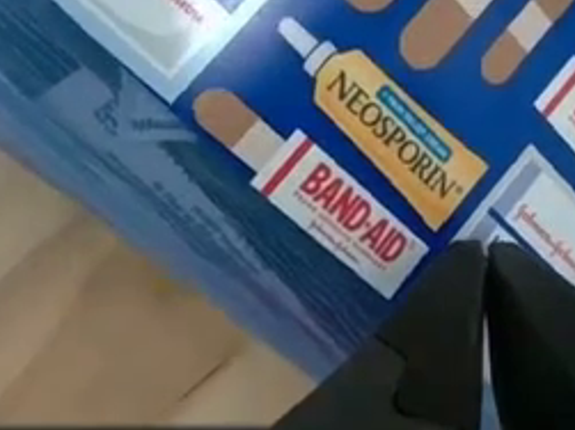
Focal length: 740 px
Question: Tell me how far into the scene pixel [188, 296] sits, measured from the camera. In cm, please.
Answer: 11.2 centimetres

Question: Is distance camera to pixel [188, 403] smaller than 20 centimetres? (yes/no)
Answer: Yes

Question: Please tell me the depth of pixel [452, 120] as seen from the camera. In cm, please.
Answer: 10.0 centimetres

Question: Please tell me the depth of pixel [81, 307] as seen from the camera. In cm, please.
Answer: 10.8 centimetres

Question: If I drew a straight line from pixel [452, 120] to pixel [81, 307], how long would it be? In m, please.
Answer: 0.057 metres

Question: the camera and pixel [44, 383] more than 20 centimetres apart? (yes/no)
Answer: No

